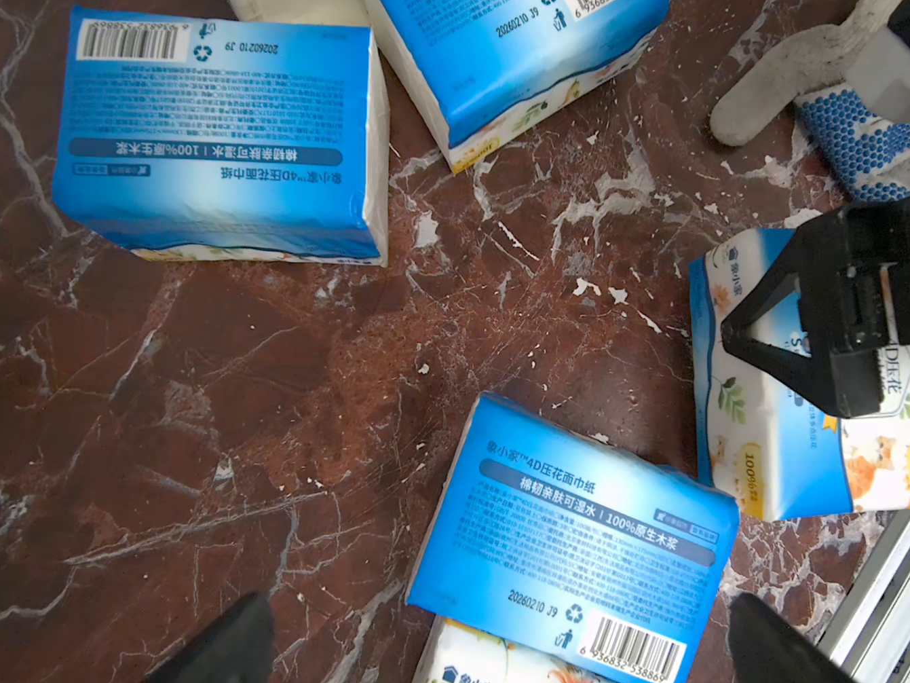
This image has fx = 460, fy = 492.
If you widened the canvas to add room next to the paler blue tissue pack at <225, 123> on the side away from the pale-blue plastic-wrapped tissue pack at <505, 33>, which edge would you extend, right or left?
left

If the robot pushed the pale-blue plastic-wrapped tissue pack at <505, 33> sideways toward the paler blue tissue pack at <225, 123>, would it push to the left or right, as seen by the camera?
left

